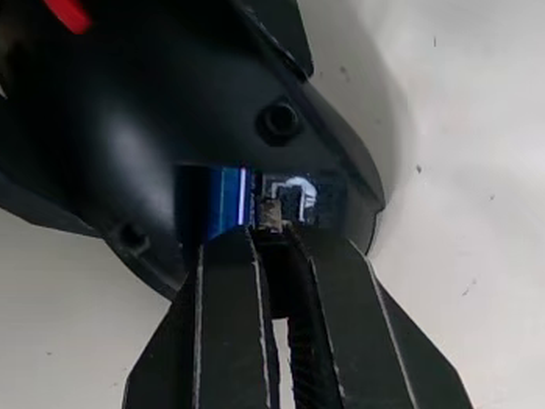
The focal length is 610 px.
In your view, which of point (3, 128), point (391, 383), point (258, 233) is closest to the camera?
point (391, 383)

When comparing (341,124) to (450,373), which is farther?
(341,124)

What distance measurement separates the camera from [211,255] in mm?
82

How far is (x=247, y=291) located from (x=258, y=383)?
0.014 m

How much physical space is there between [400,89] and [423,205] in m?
0.028

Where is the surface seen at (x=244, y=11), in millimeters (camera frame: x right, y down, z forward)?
(-6, -37, 115)

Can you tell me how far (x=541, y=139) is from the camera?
142 millimetres

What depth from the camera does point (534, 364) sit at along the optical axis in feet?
0.503

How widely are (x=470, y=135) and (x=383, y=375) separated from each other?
0.302ft

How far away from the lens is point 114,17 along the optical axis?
0.122 meters

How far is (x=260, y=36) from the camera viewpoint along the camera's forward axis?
0.119m

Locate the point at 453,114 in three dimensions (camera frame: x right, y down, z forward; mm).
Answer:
(41, -21, 142)

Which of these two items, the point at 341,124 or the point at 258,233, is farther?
the point at 341,124

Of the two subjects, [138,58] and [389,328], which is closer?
[389,328]

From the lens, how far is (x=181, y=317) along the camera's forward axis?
0.071m

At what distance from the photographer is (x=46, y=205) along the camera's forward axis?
5.16 inches

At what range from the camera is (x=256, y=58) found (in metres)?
0.119

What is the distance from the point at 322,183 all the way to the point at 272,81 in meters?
0.024

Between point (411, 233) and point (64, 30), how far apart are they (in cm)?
9.3

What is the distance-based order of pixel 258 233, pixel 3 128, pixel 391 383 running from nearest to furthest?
pixel 391 383, pixel 258 233, pixel 3 128

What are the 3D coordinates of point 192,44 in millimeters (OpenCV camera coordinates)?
(-16, -32, 120)

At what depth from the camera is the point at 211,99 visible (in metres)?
0.121

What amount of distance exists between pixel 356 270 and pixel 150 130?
0.064 m
